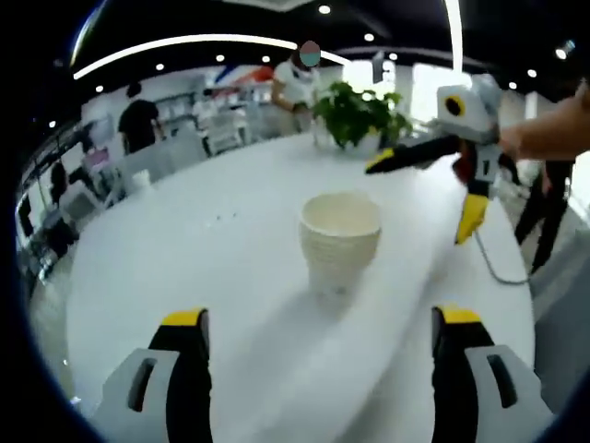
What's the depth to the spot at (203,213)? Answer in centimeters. 44.0 centimeters, roughly.
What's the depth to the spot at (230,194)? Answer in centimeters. 52.1 centimeters, roughly.
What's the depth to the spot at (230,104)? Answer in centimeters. 484.1 centimeters, roughly.
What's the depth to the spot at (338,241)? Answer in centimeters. 15.3 centimeters, roughly.
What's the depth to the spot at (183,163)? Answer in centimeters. 85.6 centimeters, roughly.
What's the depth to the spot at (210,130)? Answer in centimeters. 249.3 centimeters, roughly.
